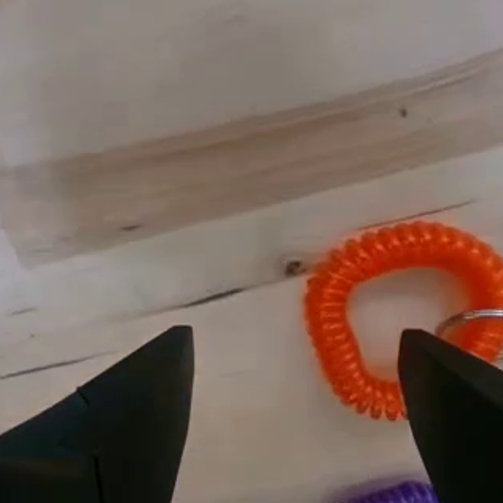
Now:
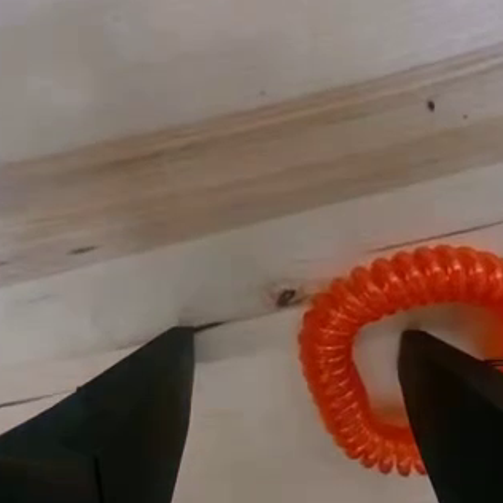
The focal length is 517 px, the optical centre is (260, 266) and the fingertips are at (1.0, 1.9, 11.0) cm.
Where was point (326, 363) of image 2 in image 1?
[325, 319]
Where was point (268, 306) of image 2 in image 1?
[278, 275]
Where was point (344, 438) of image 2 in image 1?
[340, 386]
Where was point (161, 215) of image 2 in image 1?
[196, 198]
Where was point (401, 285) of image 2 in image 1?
[386, 253]
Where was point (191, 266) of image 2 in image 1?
[217, 243]
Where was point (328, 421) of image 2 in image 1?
[327, 371]
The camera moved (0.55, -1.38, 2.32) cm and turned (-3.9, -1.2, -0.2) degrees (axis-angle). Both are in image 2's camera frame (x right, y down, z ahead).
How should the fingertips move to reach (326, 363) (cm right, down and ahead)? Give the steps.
Same point in image 1: (325, 319)
Lens distortion: small
With the camera's turn undone = (325, 319) rotated by (3.9, 1.2, 0.2) degrees = (336, 284)
Parallax in y = 284 − 363 = -79 px
Pixels from centre = 284 − 266 = 18 px
Depth = (focal length × move down − pixels from centre × move ahead) ÷ parallax = (517 × (-1.38) − 18 × 2.32) ÷ (-79) = (-713.46 − 41.76) ÷ (-79) = -755.22 ÷ (-79) = 9.6 cm
Right of the camera = (x − centre x) × depth ÷ focal length = (326 − 260) × 9.6 ÷ 517 = 1.2 cm
Down from the camera = (y − centre y) × depth ÷ focal length = (363 − 266) × 9.6 ÷ 517 = 1.8 cm
Offset = (right, down, depth) − fingertips = (1.2, 1.8, 9.6) − (1.0, 1.9, 11.0) = (0.2, -0.1, -1.4) cm
Between the fingers? yes
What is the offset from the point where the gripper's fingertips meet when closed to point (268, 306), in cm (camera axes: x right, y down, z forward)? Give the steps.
Same point in image 1: (278, 275)
Lens distortion: small
With the camera's turn undone = (278, 275) rotated by (3.9, 1.2, 0.2) degrees = (289, 240)
Parallax in y = 240 − 306 = -66 px
Pixels from centre = 240 − 266 = -26 px
Depth = (focal length × move down − pixels from centre × move ahead) ÷ parallax = (517 × (-1.38) − (-26) × 2.32) ÷ (-66) = (-713.46 − (-60.32)) ÷ (-66) = -653.14 ÷ (-66) = 9.9 cm
Right of the camera = (x − centre x) × depth ÷ focal length = (268 − 260) × 9.9 ÷ 517 = 0.2 cm
Down from the camera = (y − centre y) × depth ÷ focal length = (306 − 266) × 9.9 ÷ 517 = 0.8 cm
Offset = (right, down, depth) − fingertips = (0.2, 0.8, 9.9) − (1.0, 1.9, 11.0) = (-0.8, -1.1, -1.1) cm
Between the fingers? maybe
